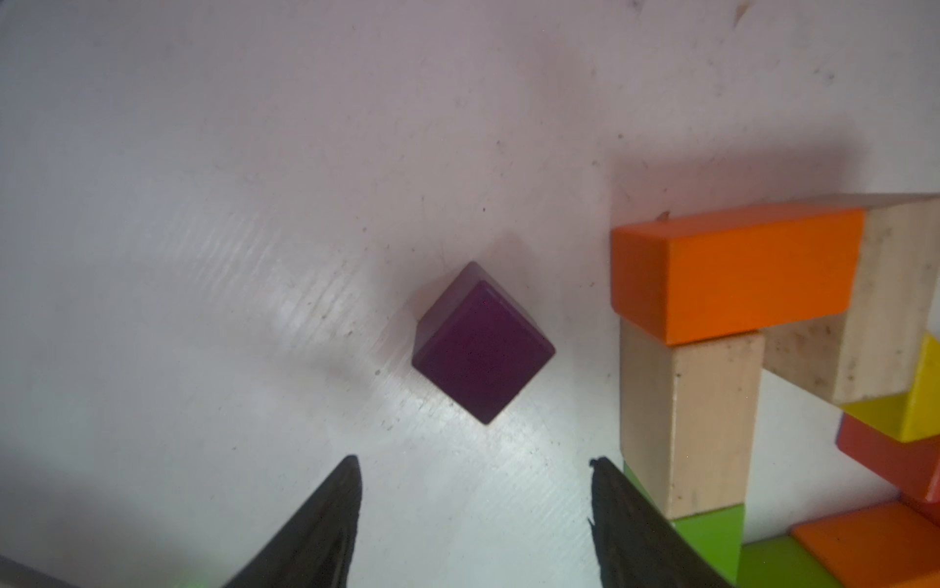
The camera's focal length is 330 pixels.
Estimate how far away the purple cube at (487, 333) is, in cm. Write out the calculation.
Real size ≈ 3.0 cm
Opposite edges: (438, 387), (516, 303)
Apparent size = √((516 − 438)² + (387 − 303)²) = 115 px
Depth = focal length × real size / apparent size = 330 × 3.0 / 115 = 8.6 cm
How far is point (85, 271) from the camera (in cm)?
10.0
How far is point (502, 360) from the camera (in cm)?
8.9
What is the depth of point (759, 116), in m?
0.11
